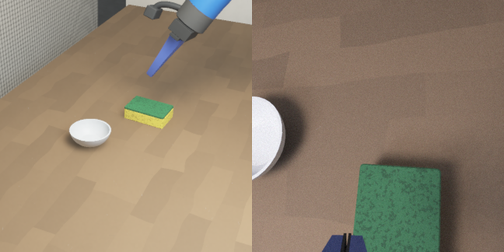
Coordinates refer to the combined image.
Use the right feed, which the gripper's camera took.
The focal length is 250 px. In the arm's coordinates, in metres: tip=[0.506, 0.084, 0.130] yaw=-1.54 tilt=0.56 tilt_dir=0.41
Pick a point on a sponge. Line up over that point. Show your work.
Sponge: at (398, 208)
Where the gripper would land: (383, 230)
Gap right in the picture ≈ 0.012 m
Gap up in the picture ≈ 0.016 m
Picture right, in the arm's axes = (cos(yaw), sin(yaw)) = (cos(-1.54), sin(-1.54)) = (0.031, -1.000)
Picture up, in the arm's axes = (-sin(yaw), cos(yaw)) = (1.000, 0.031)
Move = gap right × picture right + gap up × picture up = 0.012 × (0.031, -1.000) + 0.016 × (1.000, 0.031) = (0.016, -0.012) m
Target = tip + move = (0.506, 0.084) + (0.016, -0.012) = (0.522, 0.072) m
Length of the move = √(0.016² + (-0.012)²) = 0.02000 m
Lined up before the move (within 0.02 m)? 0.02000 ≥ 0.02, so no
